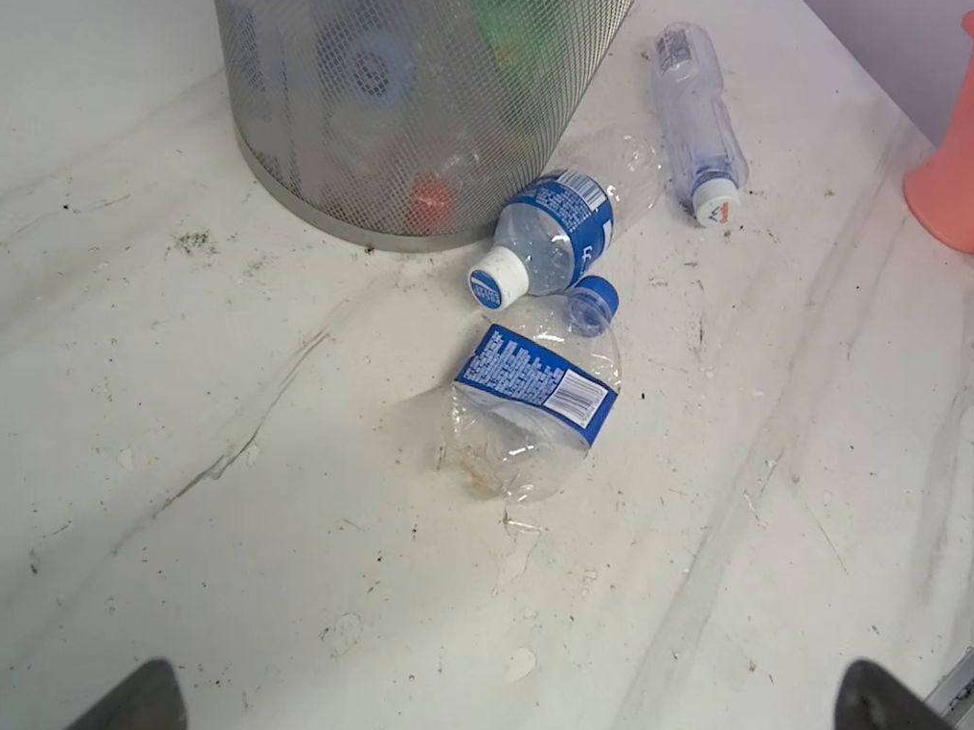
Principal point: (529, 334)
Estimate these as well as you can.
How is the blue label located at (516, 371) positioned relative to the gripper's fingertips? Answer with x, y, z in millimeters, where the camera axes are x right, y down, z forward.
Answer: (1, -30, 268)
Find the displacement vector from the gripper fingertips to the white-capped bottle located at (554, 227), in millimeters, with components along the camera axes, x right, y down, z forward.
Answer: (23, -107, 284)
